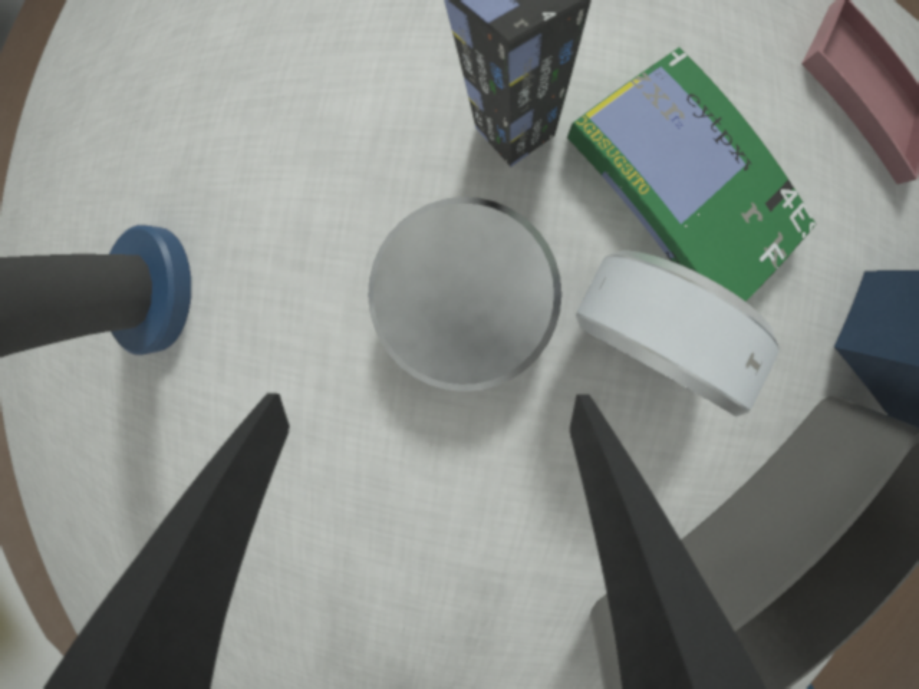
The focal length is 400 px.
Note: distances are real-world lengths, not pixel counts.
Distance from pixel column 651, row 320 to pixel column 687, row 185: 3.6 inches
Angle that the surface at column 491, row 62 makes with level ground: 90 deg
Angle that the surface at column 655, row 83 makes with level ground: 0 deg
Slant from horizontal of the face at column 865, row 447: 90 deg
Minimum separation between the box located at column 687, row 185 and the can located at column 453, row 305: 1.9 inches
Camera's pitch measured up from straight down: 10 deg
